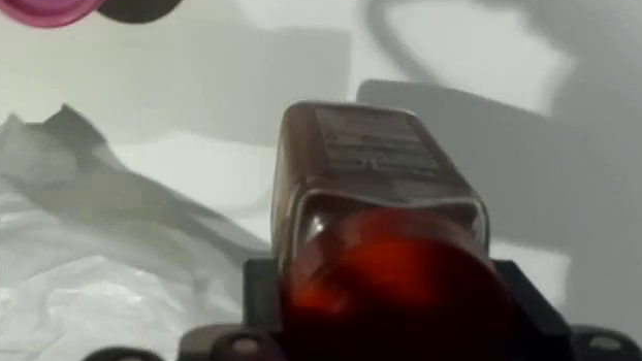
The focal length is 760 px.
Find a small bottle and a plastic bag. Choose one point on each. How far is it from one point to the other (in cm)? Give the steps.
Small bottle: at (398, 321), depth ≈ 13.7 cm
Plastic bag: at (4, 257), depth ≈ 33.3 cm
Gap in the image plane ≈ 13.3 cm
Depth gap = 33.3 − 13.7 = 19.6 cm
Total distance = √(gap in the image plane² + depth gap²) = √(13.3² + 19.6²) = 23.7 cm
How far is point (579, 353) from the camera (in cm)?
12.4
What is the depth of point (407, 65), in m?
0.290
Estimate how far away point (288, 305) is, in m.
0.138
